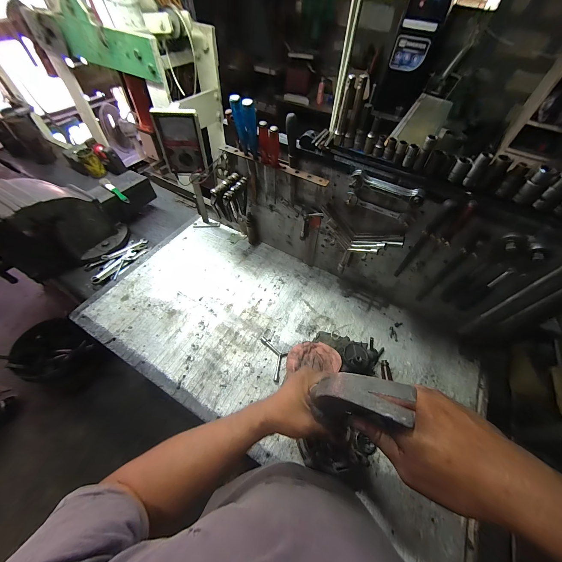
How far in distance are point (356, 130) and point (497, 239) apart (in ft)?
1.215

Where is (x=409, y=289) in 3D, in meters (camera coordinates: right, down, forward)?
(0.384, 0.026, 0.720)

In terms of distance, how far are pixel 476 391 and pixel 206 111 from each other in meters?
1.567

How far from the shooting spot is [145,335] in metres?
0.706

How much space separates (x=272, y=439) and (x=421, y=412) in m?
0.460

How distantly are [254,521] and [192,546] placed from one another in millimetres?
61

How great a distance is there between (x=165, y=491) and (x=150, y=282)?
25.56 inches

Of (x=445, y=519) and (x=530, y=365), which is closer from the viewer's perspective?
(x=445, y=519)

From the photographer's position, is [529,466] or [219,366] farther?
[219,366]

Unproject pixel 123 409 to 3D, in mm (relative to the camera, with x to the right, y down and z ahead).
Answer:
(-871, 710, 1332)

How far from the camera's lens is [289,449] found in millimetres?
558

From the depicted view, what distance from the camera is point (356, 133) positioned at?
0.505 metres

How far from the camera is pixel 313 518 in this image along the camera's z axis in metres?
0.275

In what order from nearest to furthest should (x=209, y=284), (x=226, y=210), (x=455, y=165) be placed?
(x=455, y=165)
(x=226, y=210)
(x=209, y=284)

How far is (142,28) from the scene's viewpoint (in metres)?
0.942

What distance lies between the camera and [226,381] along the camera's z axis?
25.20 inches

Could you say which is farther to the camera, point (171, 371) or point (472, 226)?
point (171, 371)

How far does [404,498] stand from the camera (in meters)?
0.518

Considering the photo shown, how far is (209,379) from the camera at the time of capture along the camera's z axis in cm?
64.1

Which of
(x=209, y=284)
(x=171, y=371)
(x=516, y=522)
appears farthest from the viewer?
(x=209, y=284)

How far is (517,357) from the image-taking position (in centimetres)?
149.8

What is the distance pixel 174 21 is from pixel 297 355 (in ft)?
4.144

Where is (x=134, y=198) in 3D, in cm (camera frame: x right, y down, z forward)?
(-61.9, -34.6, 101.5)
